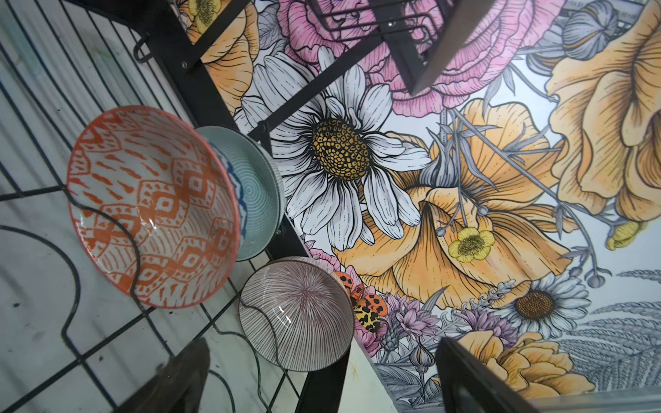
### Is the dish rack @ (79, 66) on the left or right of the gripper as seen in the photo? Tell me briefly.
Left, I think.

### how far ahead along the gripper direction is the dish rack @ (79, 66)
Tell me briefly.
Roughly 17.3 cm ahead of the tips.

### According to the camera on the gripper, do we move up or down to point at the dish rack @ (79, 66)? Tell me briefly.
Direction: up.

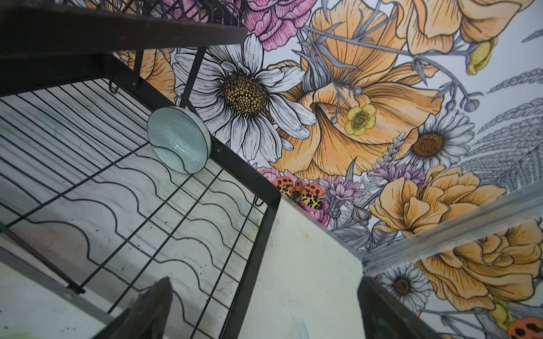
### Is the dish rack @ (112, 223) on the left or right of the gripper as seen in the photo? Tell me briefly.
Left, I think.

### how far ahead along the gripper direction is the teal bowl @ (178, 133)
Tell me briefly.
Roughly 28.2 cm ahead of the tips.

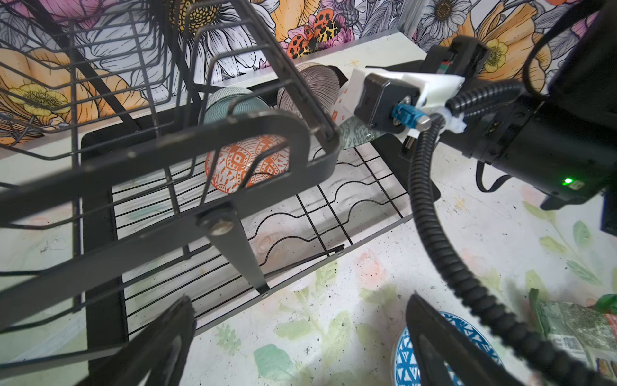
### Is the dish rack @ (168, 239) on the left or right of the gripper as seen in the photo? Tell me briefly.
Left, I think.

